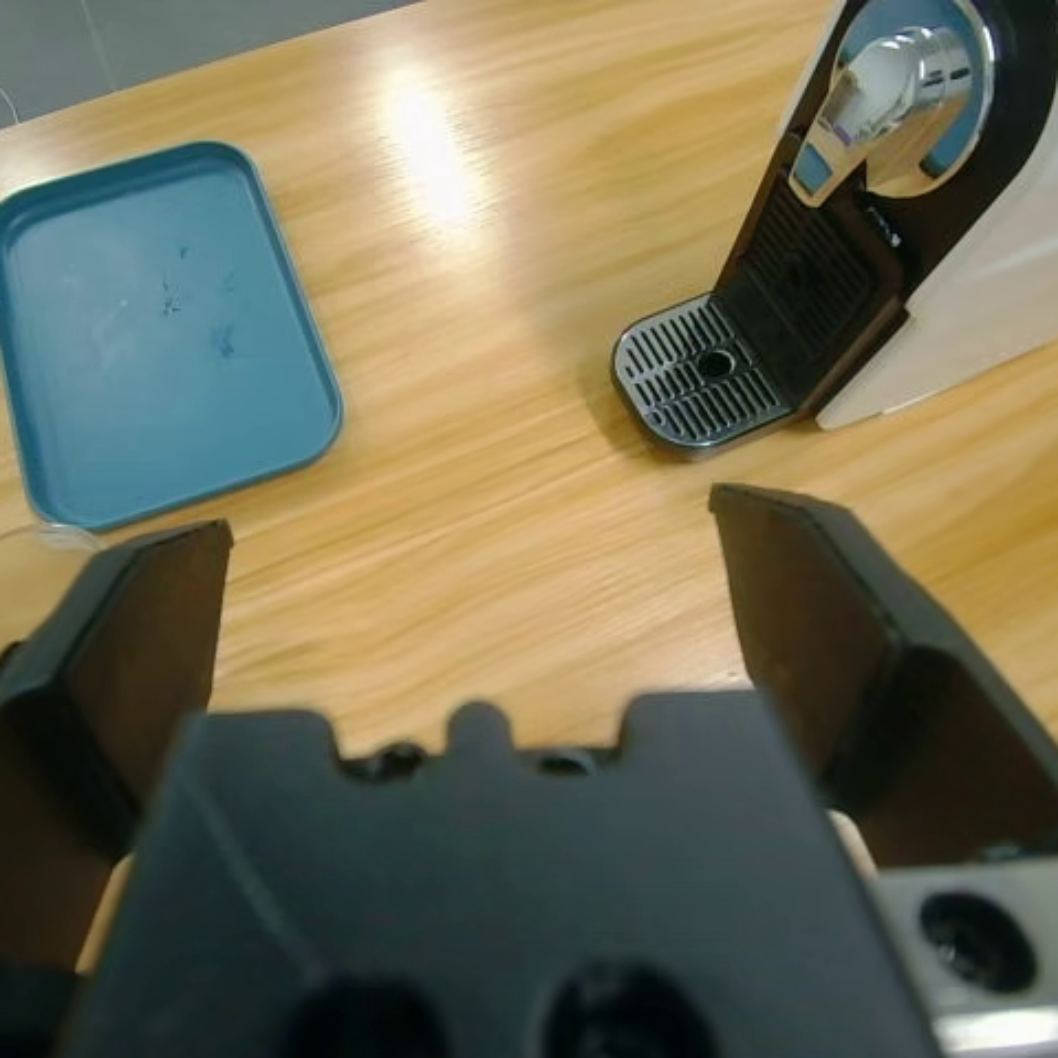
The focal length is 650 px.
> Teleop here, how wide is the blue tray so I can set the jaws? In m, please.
Around 0.171 m.
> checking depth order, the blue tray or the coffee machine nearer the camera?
The coffee machine.
